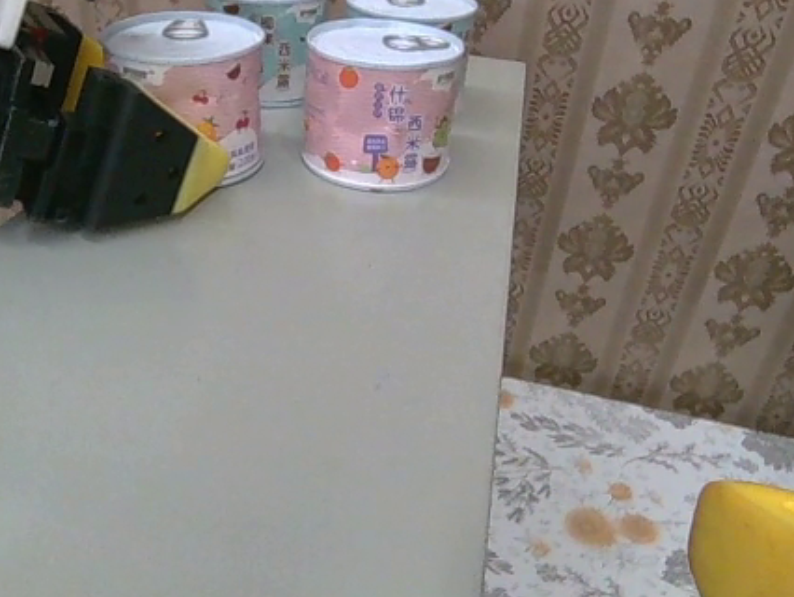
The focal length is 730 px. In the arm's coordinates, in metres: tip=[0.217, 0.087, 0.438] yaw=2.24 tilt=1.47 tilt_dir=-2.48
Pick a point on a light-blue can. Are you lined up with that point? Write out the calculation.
Light-blue can: pixel (286, 2)
Spot straight below the gripper: below the image
Gap right in the image ≈ -0.016 m
Gap up in the image ≈ 0.353 m
Image right, in the arm's axes = (cos(yaw), sin(yaw)) = (cos(2.24), sin(2.24)) = (-0.620, 0.784)
Image up, in the arm's axes = (-sin(yaw), cos(yaw)) = (-0.784, -0.620)
Move = gap right · image right + gap up · image up = -0.016 · (-0.620, 0.784) + 0.353 · (-0.784, -0.620) = (-0.267, -0.231) m
New position = tip + move = (0.217, 0.087) + (-0.267, -0.231) = (-0.050, -0.144) m
Length of the move = √((-0.267)² + (-0.231)²) = 0.353 m
Lined up (within 0.02 m)? 0.353 ≥ 0.02, so no
